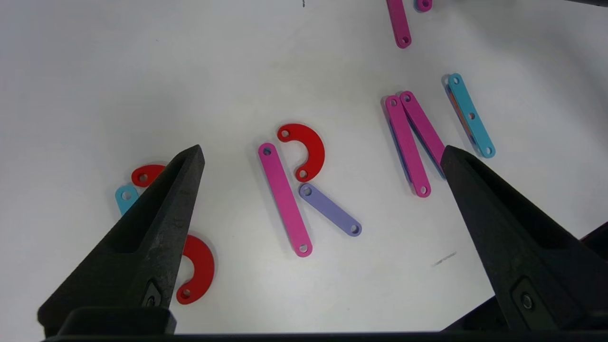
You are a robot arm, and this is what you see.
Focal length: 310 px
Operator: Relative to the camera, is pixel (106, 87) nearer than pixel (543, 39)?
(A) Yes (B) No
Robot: A
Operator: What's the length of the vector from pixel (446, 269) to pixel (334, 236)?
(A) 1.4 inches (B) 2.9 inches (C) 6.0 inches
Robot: C
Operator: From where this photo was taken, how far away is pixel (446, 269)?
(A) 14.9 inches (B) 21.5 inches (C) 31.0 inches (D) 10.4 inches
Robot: A
